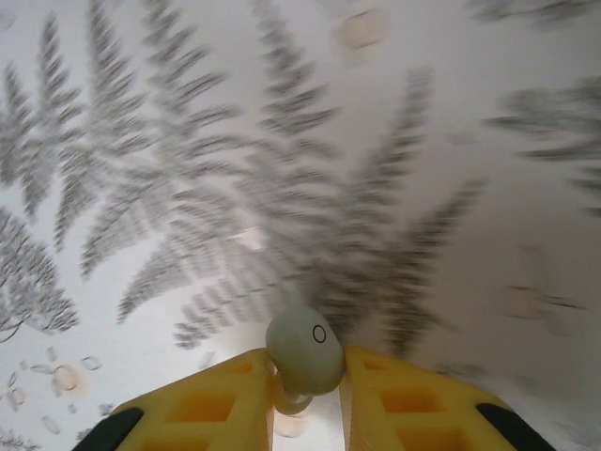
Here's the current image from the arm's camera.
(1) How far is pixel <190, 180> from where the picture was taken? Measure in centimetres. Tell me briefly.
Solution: The range from the camera to pixel <190, 180> is 10.1 centimetres.
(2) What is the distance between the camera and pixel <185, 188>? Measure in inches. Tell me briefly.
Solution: The camera sees pixel <185, 188> at a depth of 4.0 inches.
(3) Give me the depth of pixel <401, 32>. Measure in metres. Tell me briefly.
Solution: The distance from the camera to pixel <401, 32> is 0.082 metres.
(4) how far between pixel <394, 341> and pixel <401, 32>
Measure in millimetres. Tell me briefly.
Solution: Pixel <394, 341> and pixel <401, 32> are 75 millimetres apart.
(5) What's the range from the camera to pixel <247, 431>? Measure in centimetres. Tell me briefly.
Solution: Pixel <247, 431> is at a depth of 5.7 centimetres.
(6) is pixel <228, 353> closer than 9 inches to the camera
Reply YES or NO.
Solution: YES
